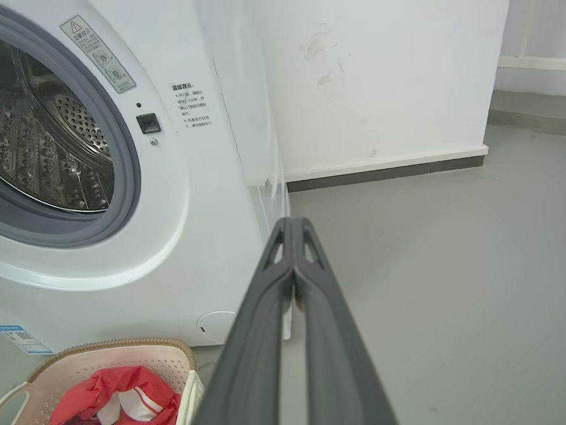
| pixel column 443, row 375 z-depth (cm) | 49.3 |
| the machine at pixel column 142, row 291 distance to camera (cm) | 49.7 |
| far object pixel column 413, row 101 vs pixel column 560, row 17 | pixel column 560, row 17 |
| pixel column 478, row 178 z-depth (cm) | 93.1 |
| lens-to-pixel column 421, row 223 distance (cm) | 81.2 |
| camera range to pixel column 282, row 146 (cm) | 97.9 |
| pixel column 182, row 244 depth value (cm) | 43.0 |
